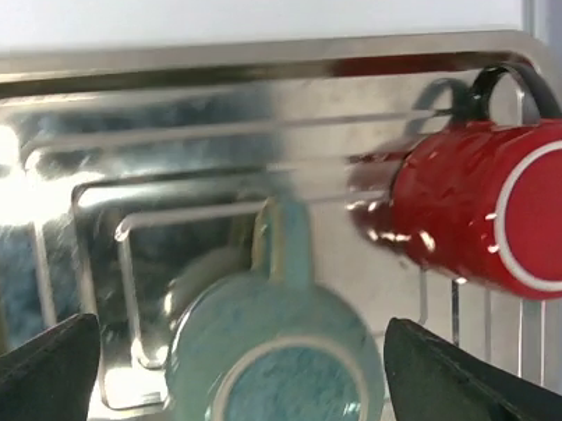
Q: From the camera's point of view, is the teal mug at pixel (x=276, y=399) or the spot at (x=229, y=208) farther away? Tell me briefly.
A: My answer is the spot at (x=229, y=208).
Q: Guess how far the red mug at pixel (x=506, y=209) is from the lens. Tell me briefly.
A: 250 mm or so.
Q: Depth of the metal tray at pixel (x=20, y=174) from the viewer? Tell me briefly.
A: Looks like 275 mm.
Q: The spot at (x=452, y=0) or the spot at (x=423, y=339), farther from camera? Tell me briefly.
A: The spot at (x=452, y=0) is farther.
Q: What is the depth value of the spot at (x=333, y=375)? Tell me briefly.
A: I'd estimate 233 mm.
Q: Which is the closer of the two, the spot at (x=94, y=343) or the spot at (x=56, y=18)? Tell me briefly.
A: Should be the spot at (x=94, y=343).
